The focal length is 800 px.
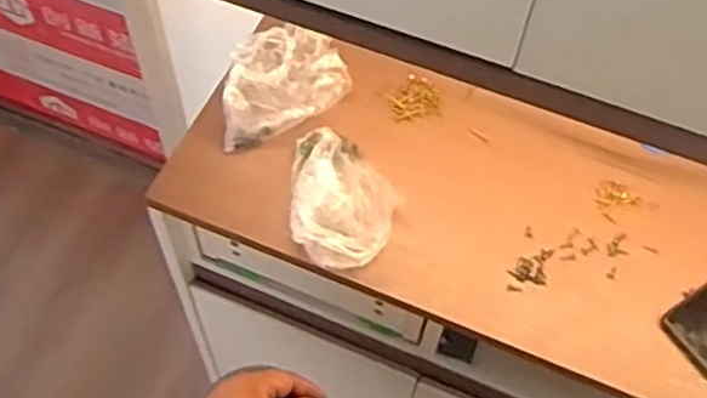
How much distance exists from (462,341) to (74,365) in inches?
58.90

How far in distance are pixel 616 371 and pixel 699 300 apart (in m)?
0.12

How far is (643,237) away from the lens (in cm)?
88.3

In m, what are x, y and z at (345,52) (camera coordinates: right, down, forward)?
(-0.010, -0.178, 0.976)

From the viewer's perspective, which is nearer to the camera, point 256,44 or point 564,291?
point 564,291

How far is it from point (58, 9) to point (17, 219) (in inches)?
27.43

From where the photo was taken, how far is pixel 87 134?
7.677ft

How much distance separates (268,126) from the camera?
946mm

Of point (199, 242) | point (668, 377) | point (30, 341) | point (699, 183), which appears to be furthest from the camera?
point (30, 341)

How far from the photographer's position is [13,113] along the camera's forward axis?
243.7 cm

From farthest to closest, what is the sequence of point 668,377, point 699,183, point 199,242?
1. point 199,242
2. point 699,183
3. point 668,377

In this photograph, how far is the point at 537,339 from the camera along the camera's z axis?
82.2 cm

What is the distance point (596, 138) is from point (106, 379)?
1613 mm

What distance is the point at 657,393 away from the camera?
79.9 centimetres

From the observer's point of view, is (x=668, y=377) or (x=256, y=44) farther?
(x=256, y=44)

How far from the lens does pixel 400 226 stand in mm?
892

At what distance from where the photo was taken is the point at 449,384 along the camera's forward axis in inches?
40.16

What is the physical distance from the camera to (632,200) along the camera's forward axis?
91.0 cm

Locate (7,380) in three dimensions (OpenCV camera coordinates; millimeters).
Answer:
(-962, 505, 2213)

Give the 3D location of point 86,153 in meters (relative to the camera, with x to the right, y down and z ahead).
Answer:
(-0.778, -0.133, 2.324)

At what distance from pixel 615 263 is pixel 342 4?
442mm

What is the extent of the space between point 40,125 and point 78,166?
18.3cm
